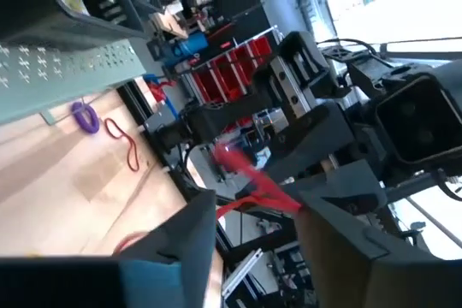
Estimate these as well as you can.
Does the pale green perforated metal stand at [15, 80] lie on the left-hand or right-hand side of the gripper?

left

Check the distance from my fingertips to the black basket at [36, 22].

roughly 13.7 centimetres

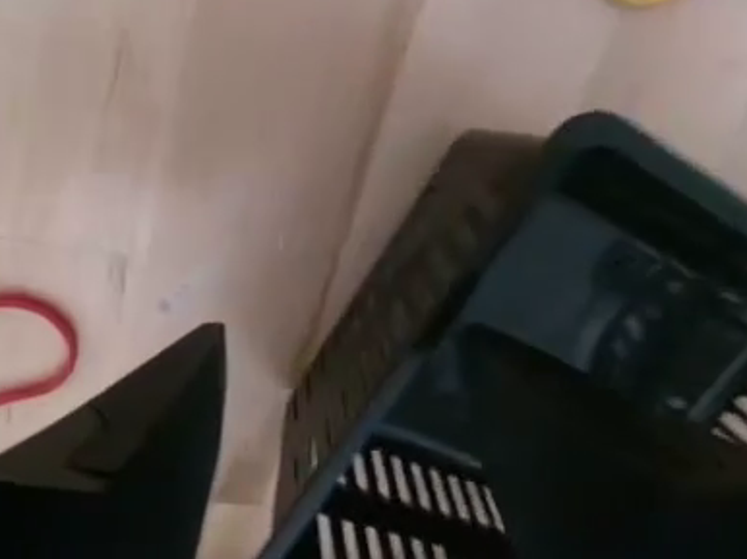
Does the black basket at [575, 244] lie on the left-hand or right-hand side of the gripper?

right

